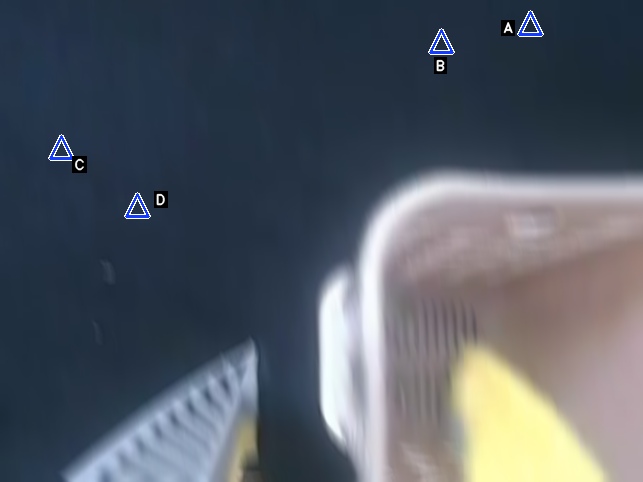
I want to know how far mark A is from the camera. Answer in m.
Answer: Approximately 0.293 m.
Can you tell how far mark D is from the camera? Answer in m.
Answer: Approximately 0.276 m.
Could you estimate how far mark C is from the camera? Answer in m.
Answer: Approximately 0.280 m.
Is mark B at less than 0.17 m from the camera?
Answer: No.
